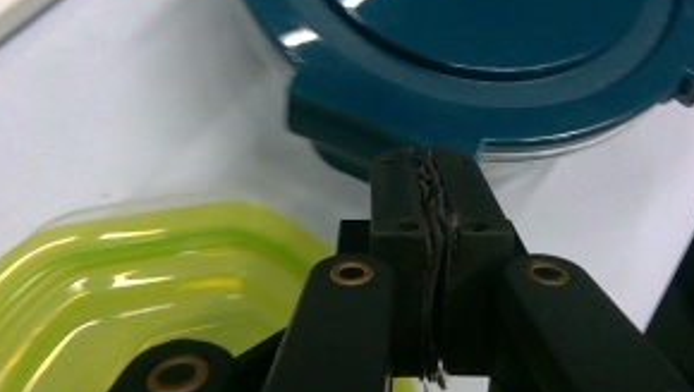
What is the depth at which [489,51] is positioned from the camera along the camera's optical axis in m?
0.129

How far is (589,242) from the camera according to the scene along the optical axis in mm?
185

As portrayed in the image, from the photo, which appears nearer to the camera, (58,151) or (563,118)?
(563,118)

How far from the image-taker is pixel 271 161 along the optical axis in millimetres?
189

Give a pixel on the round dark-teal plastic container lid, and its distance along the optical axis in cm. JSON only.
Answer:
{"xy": [498, 1], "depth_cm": 13.4}

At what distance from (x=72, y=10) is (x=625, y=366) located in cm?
22.3

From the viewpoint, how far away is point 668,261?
18.4cm

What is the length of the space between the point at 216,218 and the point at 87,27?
0.428 ft

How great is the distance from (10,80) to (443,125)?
0.166 metres

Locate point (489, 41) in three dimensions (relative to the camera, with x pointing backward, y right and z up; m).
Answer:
(-0.130, 0.037, 0.040)

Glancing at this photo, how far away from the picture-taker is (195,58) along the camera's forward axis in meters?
0.201

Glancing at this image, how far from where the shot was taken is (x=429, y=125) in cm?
12.3

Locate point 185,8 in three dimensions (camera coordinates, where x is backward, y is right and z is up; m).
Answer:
(-0.208, -0.065, 0.076)

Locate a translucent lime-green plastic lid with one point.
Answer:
(89, 323)

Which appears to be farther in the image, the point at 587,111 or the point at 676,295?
the point at 676,295

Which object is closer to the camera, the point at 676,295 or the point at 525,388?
the point at 525,388

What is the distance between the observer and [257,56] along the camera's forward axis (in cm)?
20.3

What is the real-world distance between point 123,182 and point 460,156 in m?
0.131

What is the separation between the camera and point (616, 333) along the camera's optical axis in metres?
0.060
